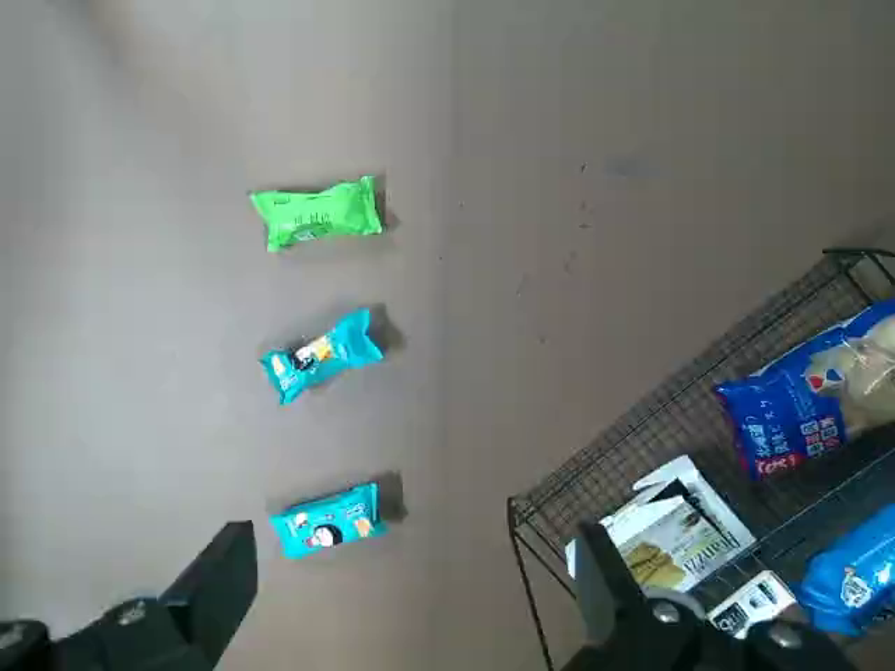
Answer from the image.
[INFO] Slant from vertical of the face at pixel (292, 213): 78 degrees
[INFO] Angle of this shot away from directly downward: 10 degrees
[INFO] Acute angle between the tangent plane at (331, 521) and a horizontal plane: 7 degrees
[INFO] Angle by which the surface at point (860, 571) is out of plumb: 34 degrees
